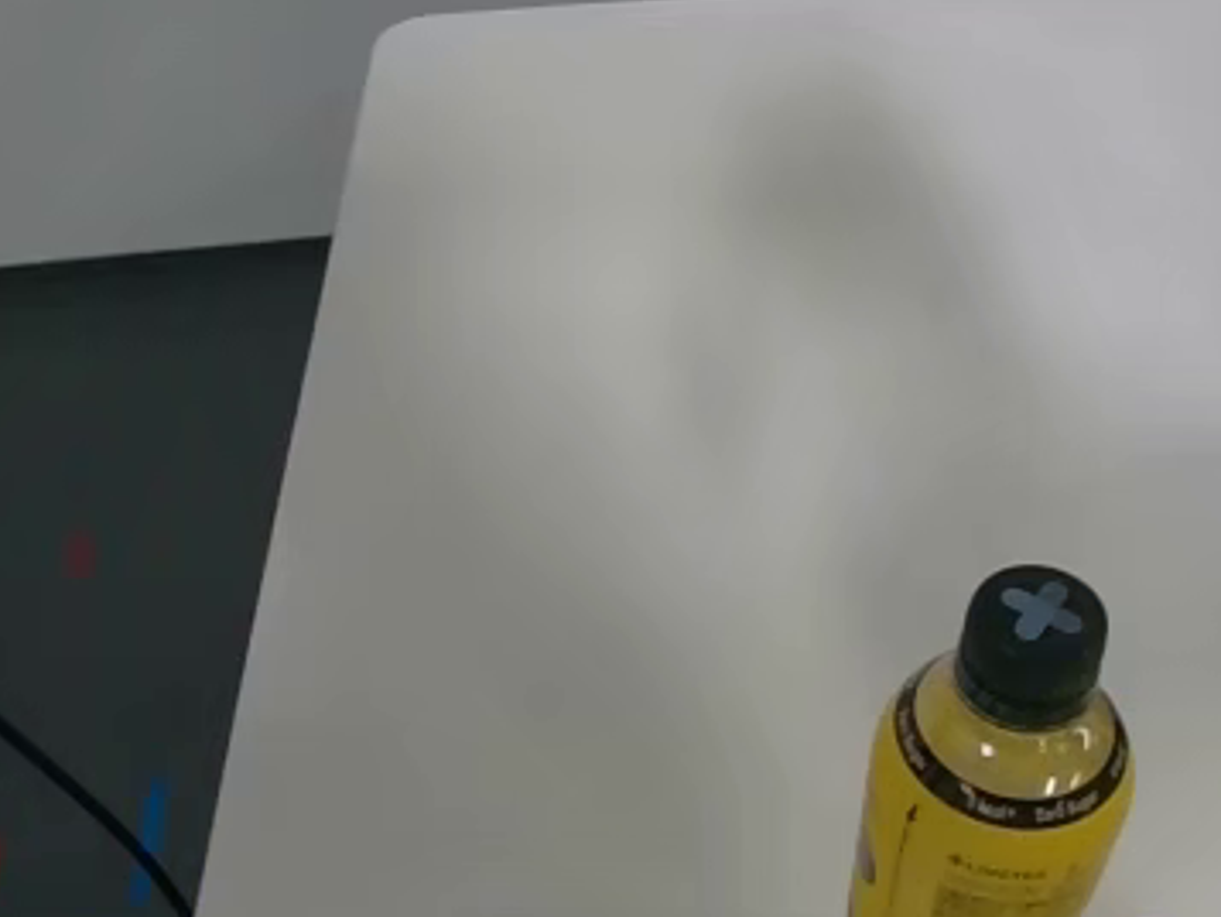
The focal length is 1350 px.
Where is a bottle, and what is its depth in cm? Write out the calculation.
Location: (993, 802)
Opposite edges: (866, 794), (1100, 872)
Apparent size = sqrt((1100 - 866)**2 + (872 - 794)**2) = 247 px
Real size ~ 5.8 cm
Depth = focal length * real size / apparent size = 1350 * 5.8 / 247 = 31.7 cm
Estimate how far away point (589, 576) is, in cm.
57.9
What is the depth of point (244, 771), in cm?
51.0
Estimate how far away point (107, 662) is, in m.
1.51
